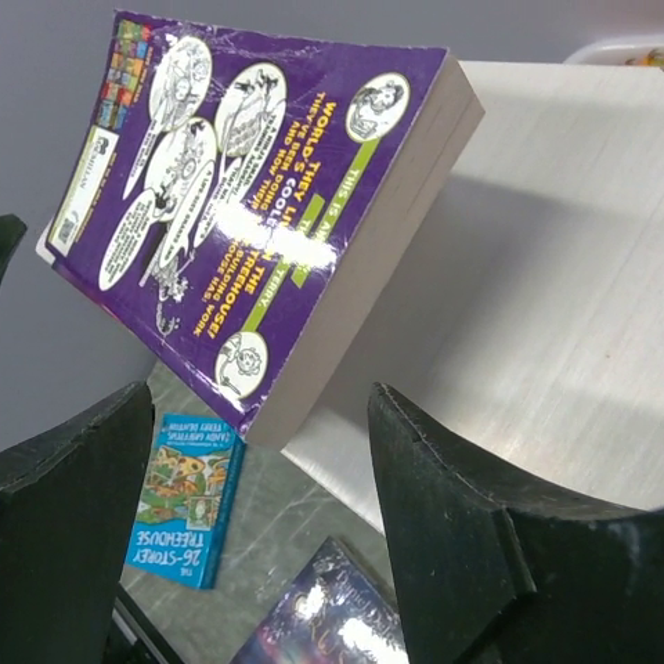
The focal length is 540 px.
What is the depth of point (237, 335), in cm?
18.7
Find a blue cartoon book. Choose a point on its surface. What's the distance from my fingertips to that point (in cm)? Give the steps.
Where the fingertips would meet: at (258, 396), depth ~ 14.9 cm
Blue cartoon book: at (186, 504), depth ~ 67.6 cm
Ahead = object depth - fingertip depth = 67.6 - 14.9 = 52.7 cm
Right of the fingertips ~ -10.9 cm
Down from the fingertips ~ 20.0 cm
Straight-line distance = sqrt(ahead**2 + right**2 + down**2) = sqrt(52.7**2 + (-10.9)**2 + 20.0**2) = 57.4 cm
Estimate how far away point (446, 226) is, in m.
0.23
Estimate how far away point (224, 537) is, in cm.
65.1
